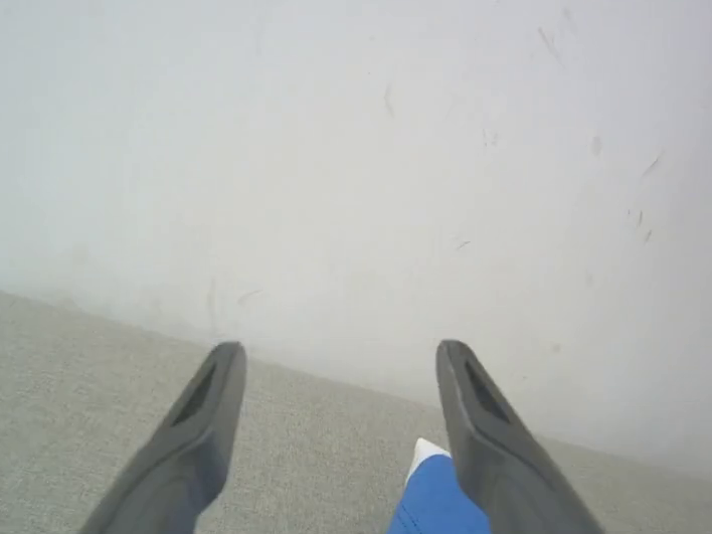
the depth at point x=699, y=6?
0.426 metres
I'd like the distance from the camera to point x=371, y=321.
0.543 metres
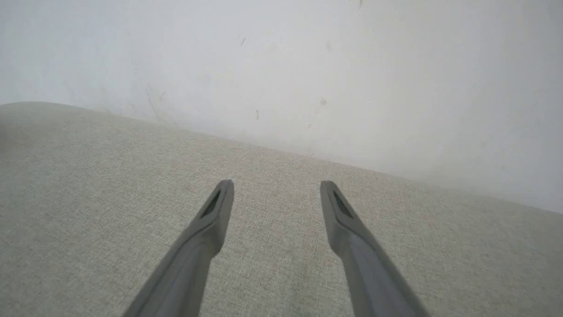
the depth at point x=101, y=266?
0.147 metres
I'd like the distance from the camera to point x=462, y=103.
0.332 metres
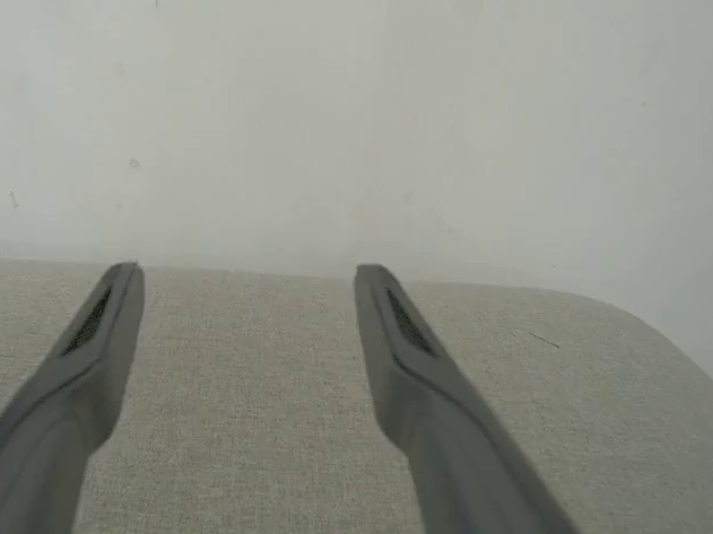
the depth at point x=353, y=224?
0.557 metres
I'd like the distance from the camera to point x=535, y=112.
0.521 metres
